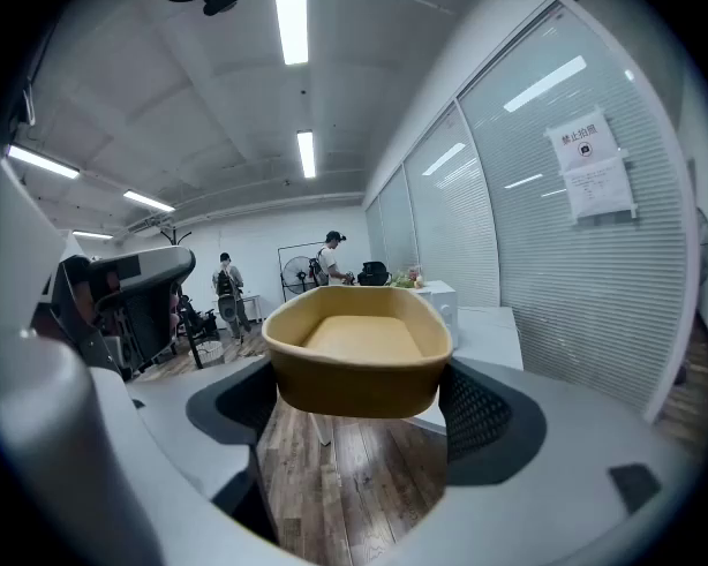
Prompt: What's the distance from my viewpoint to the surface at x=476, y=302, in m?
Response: It's roughly 1.378 metres from the lens.

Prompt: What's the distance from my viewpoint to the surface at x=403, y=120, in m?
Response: It's roughly 1.714 metres from the lens.

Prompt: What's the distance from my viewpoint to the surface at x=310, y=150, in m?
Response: It's roughly 2.234 metres from the lens.

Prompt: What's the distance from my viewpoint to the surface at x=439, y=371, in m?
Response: It's roughly 0.063 metres from the lens.

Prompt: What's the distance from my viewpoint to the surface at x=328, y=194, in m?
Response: It's roughly 3.872 metres from the lens.

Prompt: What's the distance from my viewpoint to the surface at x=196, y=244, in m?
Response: It's roughly 3.741 metres from the lens.

